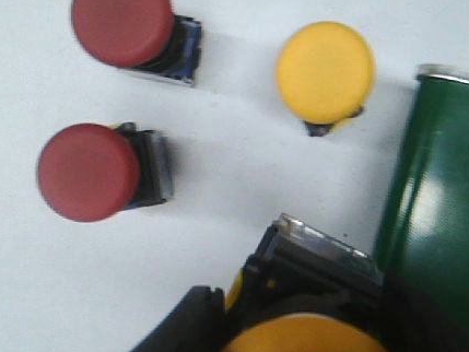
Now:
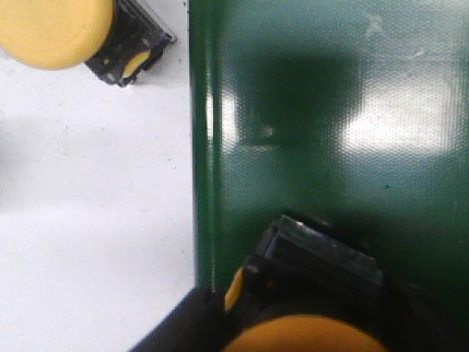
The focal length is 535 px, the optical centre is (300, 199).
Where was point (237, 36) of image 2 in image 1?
[451, 127]
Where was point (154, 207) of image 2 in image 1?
hidden
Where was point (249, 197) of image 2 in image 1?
[428, 247]
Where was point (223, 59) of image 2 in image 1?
[436, 141]
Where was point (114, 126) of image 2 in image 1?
[284, 164]
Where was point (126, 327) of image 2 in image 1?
hidden
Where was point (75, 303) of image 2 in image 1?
hidden
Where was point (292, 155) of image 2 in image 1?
out of view
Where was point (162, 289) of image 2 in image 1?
hidden
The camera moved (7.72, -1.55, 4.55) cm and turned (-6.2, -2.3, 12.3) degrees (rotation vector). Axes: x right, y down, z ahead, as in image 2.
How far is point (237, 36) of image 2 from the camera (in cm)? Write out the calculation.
Match in image 1: (451, 127)
Lens distortion: small
With the camera's turn undone = (451, 127) rotated by (6.2, 2.3, -12.3) degrees = (452, 32)
Disparity in x = 452 - 237 = 215 px
Pixels from centre = 452 - 300 = 152 px
Depth = (focal length * move right - pixels from centre * move ahead) / disparity = (535 * 7.72 - 152 * 4.55) / 215 = (4130.2 - 691.6) / 215 = 3438.6 / 215 = 16.0 cm
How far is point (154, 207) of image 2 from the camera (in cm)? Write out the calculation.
Match in image 1: hidden, so can't triangulate
Depth ≈ 24.2 cm
